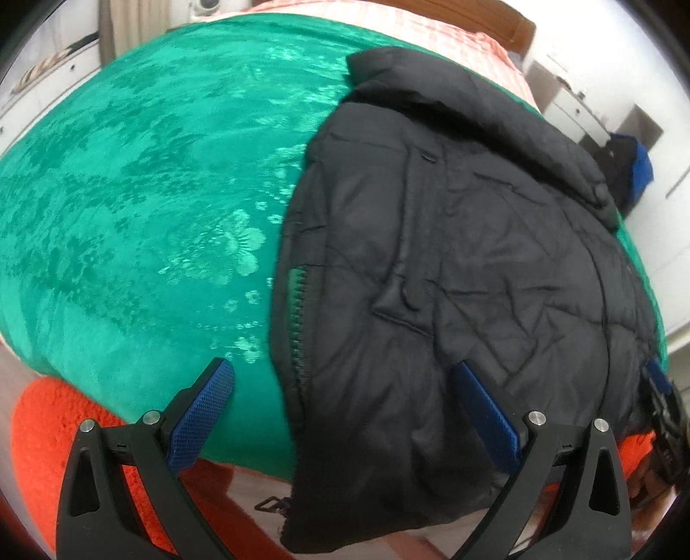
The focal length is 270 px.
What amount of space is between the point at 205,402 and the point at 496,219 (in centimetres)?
18.8

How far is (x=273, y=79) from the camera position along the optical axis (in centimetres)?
25.3

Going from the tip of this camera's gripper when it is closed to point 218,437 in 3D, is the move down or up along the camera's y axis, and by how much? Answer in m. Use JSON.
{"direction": "down", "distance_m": 0.036}

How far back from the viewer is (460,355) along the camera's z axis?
0.110 m

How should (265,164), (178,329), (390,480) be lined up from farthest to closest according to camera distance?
(265,164), (178,329), (390,480)

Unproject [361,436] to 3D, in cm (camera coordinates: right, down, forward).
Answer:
(0.6, 5.6, 8.7)

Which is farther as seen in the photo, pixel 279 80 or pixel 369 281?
pixel 279 80

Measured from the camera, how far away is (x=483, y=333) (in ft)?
0.376

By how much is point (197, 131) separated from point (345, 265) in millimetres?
190

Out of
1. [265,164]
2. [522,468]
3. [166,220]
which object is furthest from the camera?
[265,164]

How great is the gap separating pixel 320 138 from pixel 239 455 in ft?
0.642

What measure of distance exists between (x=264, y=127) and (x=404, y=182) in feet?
0.456

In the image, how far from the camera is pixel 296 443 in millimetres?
103

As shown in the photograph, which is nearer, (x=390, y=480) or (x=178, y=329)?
(x=390, y=480)

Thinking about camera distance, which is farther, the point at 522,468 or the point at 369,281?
the point at 369,281

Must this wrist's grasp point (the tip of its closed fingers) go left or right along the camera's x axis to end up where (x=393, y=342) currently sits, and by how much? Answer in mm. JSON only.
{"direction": "right", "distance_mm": 21}

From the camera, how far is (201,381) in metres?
0.086

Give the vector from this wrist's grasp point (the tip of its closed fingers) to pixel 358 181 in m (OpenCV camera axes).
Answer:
(0.008, -0.090, 0.007)

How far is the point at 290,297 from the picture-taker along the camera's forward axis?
0.116 metres

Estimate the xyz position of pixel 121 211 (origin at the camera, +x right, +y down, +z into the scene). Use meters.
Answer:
(-0.152, -0.049, 0.131)

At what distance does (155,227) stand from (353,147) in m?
0.135

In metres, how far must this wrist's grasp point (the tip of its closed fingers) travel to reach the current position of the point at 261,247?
0.073

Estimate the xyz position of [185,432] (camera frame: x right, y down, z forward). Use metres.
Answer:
(-0.049, 0.046, 0.063)

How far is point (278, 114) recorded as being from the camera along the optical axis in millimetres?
211

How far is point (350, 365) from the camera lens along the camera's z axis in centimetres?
9.6

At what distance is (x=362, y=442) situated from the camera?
0.285ft

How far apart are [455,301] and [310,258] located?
0.234 feet
